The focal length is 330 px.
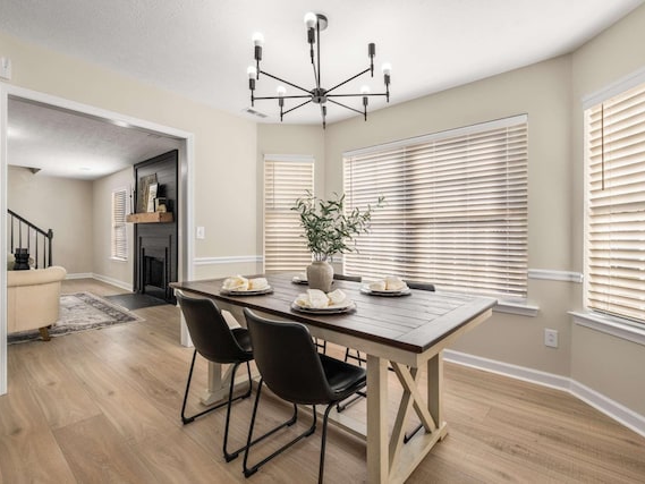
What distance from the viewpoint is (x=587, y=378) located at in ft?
7.35

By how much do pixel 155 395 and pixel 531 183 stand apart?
3318 mm

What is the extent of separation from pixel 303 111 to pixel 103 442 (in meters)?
3.30

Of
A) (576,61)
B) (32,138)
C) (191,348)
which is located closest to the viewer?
(576,61)

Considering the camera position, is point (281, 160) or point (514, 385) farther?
point (281, 160)

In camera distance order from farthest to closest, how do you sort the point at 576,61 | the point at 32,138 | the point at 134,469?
the point at 32,138 > the point at 576,61 > the point at 134,469

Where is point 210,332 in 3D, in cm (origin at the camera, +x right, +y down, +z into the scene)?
(-61, 49, 181)

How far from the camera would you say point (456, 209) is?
3.00m

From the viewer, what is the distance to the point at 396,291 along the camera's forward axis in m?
1.97

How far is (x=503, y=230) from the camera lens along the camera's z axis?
2730mm

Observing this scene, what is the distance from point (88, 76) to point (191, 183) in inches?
45.4

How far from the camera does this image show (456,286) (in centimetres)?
301

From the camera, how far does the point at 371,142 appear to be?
365cm

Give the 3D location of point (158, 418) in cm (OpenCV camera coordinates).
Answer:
(-105, 113, 214)

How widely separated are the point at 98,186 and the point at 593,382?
990 centimetres

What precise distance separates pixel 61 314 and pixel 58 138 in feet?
8.32

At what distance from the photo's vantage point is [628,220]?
1.98 metres

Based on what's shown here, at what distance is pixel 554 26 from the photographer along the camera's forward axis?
6.86 ft

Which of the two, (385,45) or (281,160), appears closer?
(385,45)

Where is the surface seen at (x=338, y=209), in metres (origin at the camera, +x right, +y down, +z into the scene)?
(0.10, -0.20, 1.98)

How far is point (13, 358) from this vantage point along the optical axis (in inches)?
125

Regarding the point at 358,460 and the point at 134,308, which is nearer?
the point at 358,460

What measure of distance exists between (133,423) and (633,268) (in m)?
3.28
